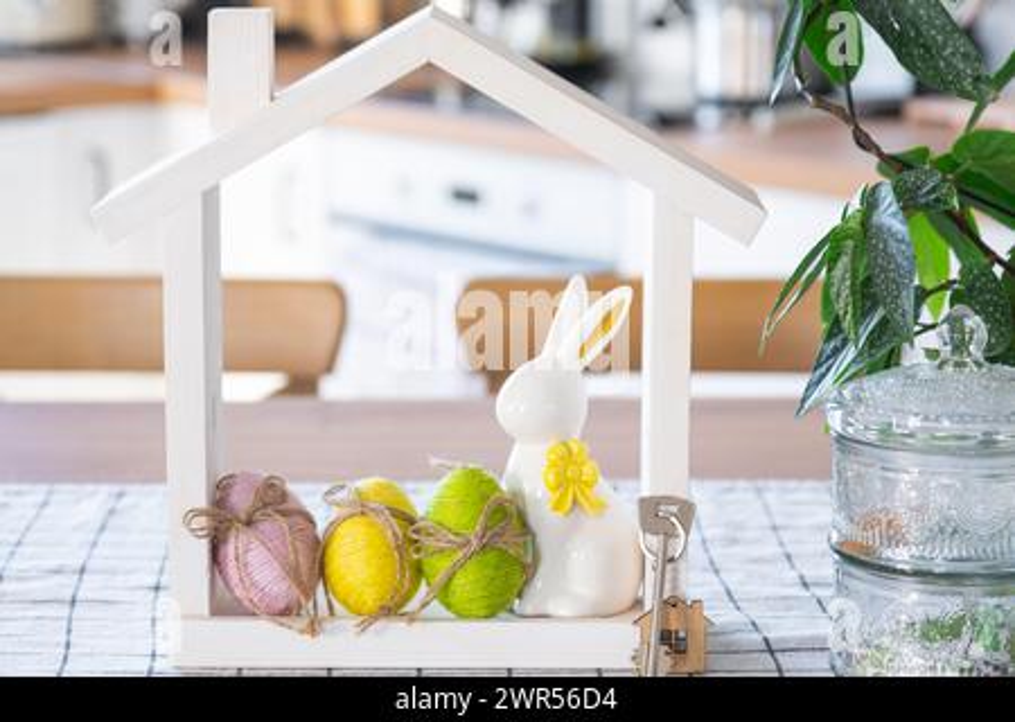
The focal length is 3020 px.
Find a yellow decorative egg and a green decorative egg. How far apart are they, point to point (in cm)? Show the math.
Yellow decorative egg: pixel (371, 551), depth ≈ 121.7 cm
Green decorative egg: pixel (488, 565), depth ≈ 122.0 cm
Offset across the image ≈ 4.8 cm
Depth offset = 122.0 − 121.7 = 0.3 cm
Total distance = √(offset across the image² + depth offset²) = √(4.8² + 0.3²) = 4.8 cm
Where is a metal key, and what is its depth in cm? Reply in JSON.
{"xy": [662, 558], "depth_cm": 116.2}
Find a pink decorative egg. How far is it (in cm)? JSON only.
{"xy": [267, 547], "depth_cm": 122.3}
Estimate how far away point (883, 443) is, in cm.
117.9
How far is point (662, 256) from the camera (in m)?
1.212
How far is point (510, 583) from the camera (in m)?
1.227
